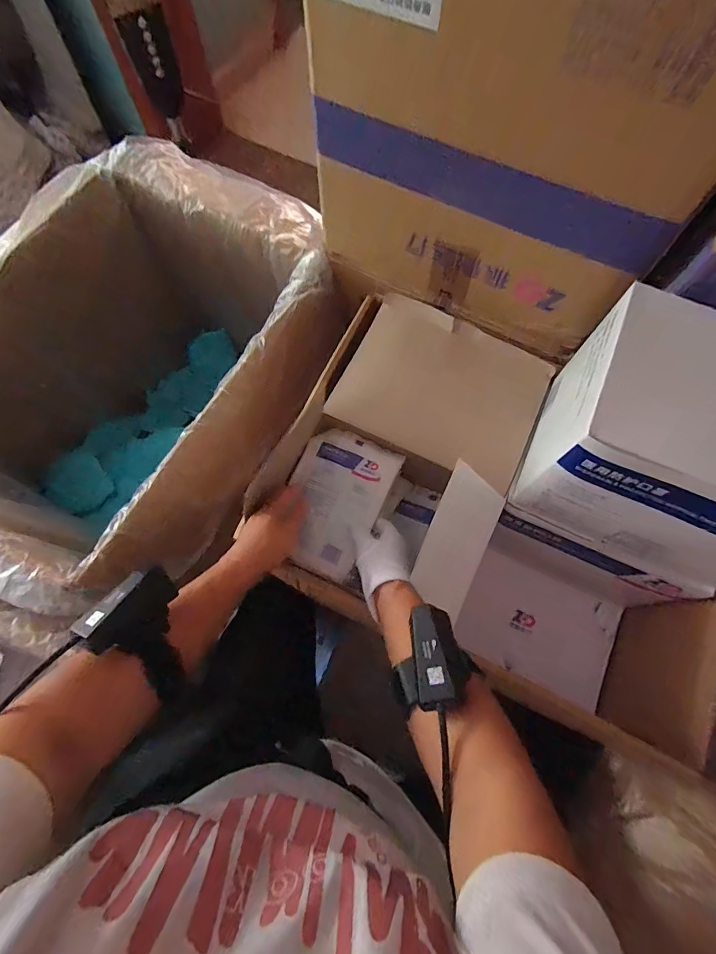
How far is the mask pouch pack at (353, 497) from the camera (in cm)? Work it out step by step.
Edge pixels: (363, 439), (302, 568)
Actual size ≈ 18.4 cm
Apparent size = √((363 − 302)² + (568 − 439)²) = 143 px
Focal length ≈ 420 px
Distance from the camera = focal length × actual size / apparent size = 420 × 18.4 / 143 = 54.0 cm
